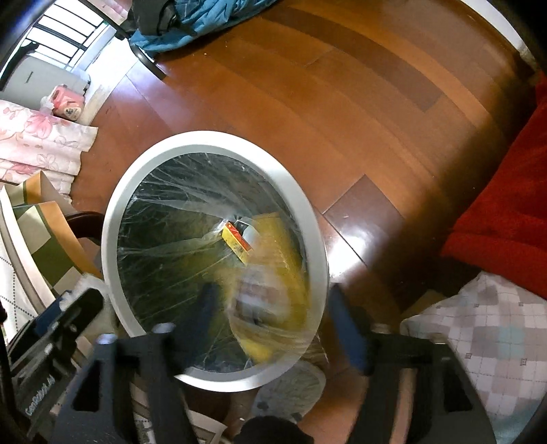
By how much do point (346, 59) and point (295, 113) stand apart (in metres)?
0.222

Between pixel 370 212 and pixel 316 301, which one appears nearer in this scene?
pixel 316 301

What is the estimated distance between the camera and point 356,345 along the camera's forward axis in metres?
0.078

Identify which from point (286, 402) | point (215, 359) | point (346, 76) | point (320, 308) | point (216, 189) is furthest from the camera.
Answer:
point (346, 76)

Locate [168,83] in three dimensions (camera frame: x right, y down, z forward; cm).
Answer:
(-33.0, -48.4, 50.0)

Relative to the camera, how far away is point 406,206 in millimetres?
347

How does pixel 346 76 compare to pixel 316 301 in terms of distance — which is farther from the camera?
pixel 346 76

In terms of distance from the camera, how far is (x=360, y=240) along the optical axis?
37.2 centimetres

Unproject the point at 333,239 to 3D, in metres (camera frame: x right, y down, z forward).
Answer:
(0.118, 0.013, 0.384)

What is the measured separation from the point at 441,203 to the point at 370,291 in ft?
0.778

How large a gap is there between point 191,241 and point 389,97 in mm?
501

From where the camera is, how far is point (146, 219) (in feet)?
0.745

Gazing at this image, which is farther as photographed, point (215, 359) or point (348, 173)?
point (348, 173)

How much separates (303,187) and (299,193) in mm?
276

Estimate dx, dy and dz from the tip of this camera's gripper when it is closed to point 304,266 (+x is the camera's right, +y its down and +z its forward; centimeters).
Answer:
(2.1, -1.4, 0.7)

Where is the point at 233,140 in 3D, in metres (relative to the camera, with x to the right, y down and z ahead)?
(-0.028, -0.069, 0.146)

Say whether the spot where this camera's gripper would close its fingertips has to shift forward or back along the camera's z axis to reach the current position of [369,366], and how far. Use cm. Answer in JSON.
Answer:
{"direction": "back", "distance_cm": 6.5}

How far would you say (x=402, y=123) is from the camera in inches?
13.48

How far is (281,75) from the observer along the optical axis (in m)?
0.409

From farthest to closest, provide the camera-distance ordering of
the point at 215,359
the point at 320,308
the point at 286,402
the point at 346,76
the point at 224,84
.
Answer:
the point at 224,84, the point at 346,76, the point at 286,402, the point at 215,359, the point at 320,308

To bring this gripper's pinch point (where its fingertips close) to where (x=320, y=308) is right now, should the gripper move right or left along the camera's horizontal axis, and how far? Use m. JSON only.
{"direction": "right", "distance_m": 0.031}

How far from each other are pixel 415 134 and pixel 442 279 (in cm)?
30.8

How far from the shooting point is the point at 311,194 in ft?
1.294

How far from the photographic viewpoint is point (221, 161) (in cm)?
17.8

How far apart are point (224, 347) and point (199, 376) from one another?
47 millimetres

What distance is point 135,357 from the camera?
60 millimetres

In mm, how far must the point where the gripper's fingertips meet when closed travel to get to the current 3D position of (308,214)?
53
